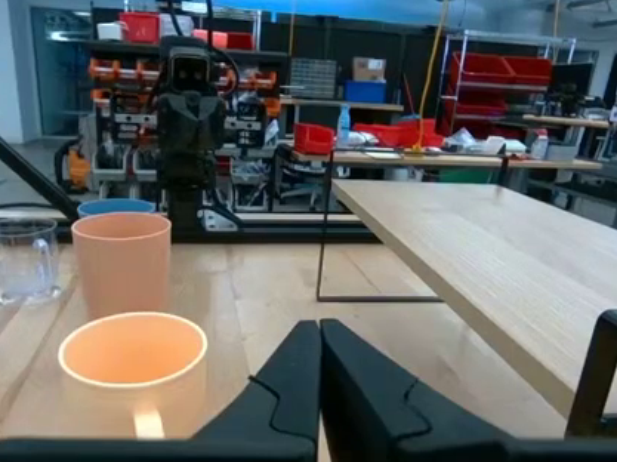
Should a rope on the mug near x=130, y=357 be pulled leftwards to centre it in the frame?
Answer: no
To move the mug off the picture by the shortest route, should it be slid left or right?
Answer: left
